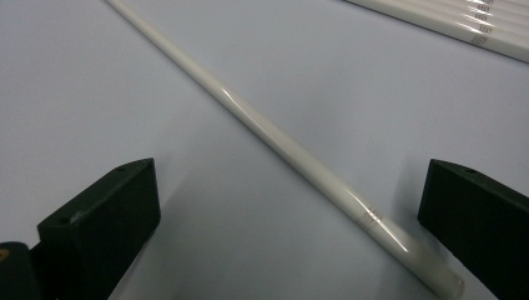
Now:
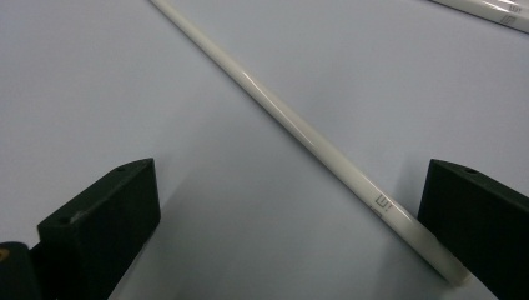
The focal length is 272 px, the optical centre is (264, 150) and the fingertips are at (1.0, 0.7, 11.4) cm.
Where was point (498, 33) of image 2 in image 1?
[470, 52]
